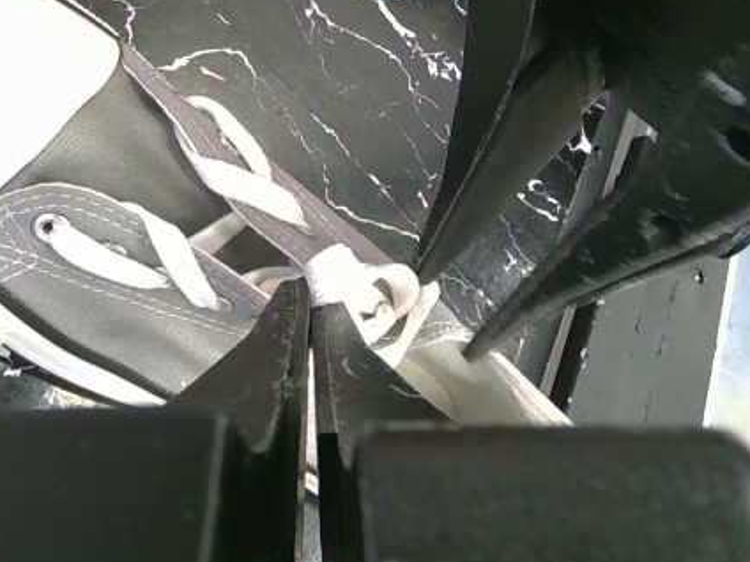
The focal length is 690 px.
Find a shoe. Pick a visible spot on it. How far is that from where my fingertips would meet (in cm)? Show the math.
Where the fingertips would meet: pixel (315, 302), depth ≈ 14.9 cm
Shoe: pixel (92, 214), depth ≈ 17.5 cm
Ahead = object depth − fingertip depth = 17.5 − 14.9 = 2.6 cm
Right of the fingertips ≈ -5.7 cm
Down from the fingertips ≈ -1.9 cm
Distance = √(ahead² + right² + down²) = √(2.6² + (-5.7)² + (-1.9)²) = 6.5 cm
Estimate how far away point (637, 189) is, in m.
0.137
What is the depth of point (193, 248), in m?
0.183
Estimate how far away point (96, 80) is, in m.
0.185
